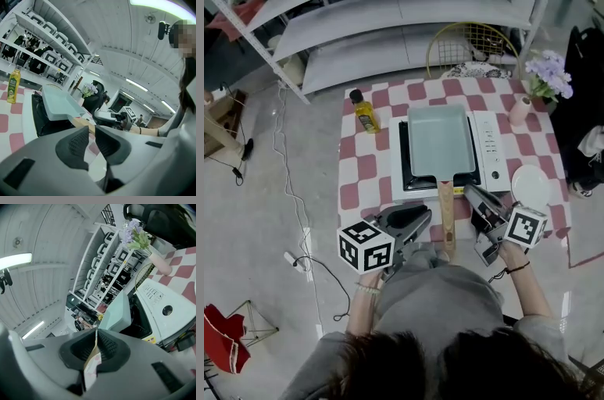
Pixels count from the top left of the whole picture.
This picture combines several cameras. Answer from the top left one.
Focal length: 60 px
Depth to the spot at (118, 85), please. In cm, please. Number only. 442.2
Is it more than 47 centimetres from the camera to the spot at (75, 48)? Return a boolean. true
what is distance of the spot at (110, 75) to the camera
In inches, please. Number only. 157.2
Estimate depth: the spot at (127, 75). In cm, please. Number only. 304.4
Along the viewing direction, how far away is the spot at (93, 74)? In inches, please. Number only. 201.1
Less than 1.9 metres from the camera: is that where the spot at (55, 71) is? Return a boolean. false
